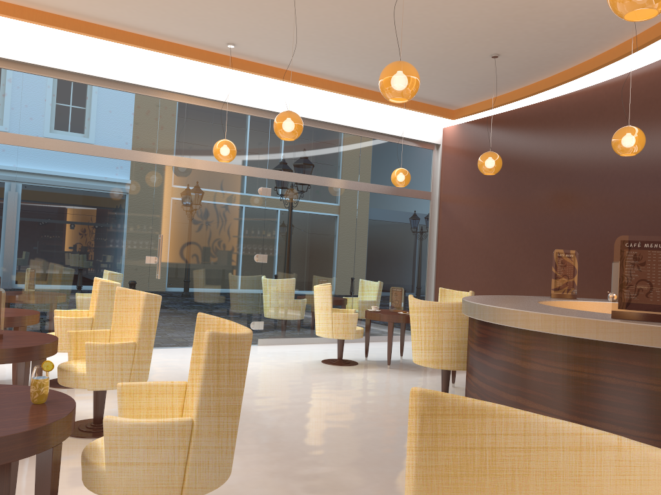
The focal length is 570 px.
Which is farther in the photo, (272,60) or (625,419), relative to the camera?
(272,60)

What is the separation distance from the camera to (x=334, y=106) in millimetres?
9057

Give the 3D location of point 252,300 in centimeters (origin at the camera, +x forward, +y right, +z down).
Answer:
(845, -116, 79)

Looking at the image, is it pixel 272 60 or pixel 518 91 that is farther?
pixel 518 91

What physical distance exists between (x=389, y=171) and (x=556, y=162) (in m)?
2.75

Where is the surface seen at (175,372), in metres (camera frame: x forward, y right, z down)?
(6.26, -1.69, 1.37)

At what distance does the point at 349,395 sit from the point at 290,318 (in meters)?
3.27

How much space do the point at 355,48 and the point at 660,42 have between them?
11.2 feet

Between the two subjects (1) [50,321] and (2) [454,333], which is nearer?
(2) [454,333]

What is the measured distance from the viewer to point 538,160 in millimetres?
8301

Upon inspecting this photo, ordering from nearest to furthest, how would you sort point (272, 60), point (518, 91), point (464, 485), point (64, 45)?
point (464, 485), point (64, 45), point (272, 60), point (518, 91)

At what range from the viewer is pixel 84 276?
7287mm

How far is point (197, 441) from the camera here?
2.22 metres

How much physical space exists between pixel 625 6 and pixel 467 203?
709 centimetres

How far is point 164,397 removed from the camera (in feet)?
9.13

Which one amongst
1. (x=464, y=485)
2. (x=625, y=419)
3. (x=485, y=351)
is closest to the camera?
(x=464, y=485)

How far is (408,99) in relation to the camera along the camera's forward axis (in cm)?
413

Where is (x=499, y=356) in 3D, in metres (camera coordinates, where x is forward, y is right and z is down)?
(3.32, 0.98, 0.63)

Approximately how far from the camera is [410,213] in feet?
32.7

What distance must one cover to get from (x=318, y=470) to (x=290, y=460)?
23 centimetres

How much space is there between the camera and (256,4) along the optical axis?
6099mm

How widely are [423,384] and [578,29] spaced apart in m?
4.27

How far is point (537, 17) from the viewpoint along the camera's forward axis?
604 cm
